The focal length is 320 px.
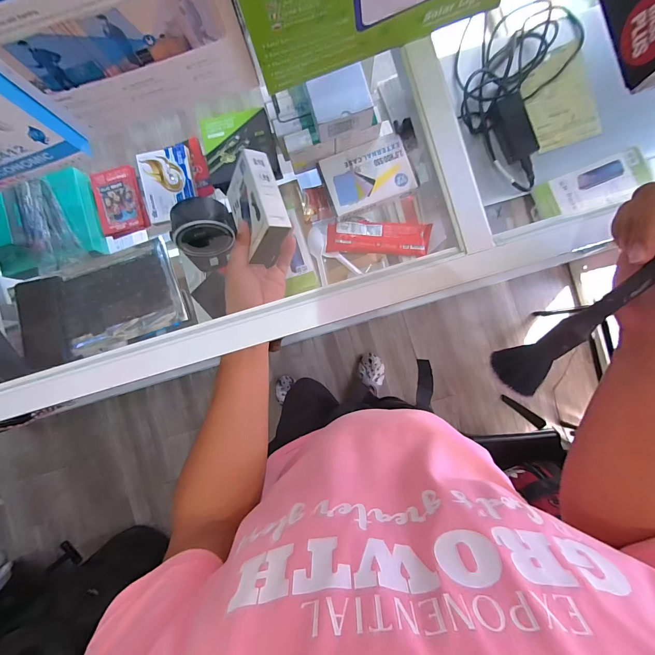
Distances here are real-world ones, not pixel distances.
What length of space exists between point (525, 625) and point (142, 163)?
714 mm

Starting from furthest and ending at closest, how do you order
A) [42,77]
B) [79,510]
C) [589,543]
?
1. [79,510]
2. [42,77]
3. [589,543]

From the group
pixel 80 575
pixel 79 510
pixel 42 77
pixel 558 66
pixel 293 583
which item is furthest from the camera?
pixel 79 510

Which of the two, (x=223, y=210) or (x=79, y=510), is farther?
(x=79, y=510)

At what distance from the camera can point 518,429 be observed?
4.451 feet

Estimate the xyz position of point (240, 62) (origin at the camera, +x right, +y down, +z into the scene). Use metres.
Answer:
(-0.079, -0.242, 0.294)

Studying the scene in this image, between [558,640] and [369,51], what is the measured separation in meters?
0.445

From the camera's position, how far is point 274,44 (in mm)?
270

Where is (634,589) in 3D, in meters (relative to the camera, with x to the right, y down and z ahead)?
(0.176, 0.150, 0.185)

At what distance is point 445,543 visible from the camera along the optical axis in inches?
7.98

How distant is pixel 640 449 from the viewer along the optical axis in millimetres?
278

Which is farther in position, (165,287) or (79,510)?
(79,510)

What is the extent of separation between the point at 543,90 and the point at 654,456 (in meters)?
0.534

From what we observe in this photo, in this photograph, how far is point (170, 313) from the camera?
22.88 inches

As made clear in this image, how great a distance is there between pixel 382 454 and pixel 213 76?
39.3 centimetres

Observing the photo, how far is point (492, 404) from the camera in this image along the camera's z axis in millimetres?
1388

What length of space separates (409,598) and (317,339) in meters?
1.204

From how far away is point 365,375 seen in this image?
1321 mm

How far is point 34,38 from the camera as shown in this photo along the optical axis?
230 mm

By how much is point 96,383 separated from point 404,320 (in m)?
1.169

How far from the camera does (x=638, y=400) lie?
0.271 meters

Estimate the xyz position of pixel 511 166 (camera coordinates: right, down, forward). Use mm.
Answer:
(292, -256, 511)

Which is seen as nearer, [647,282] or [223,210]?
[647,282]
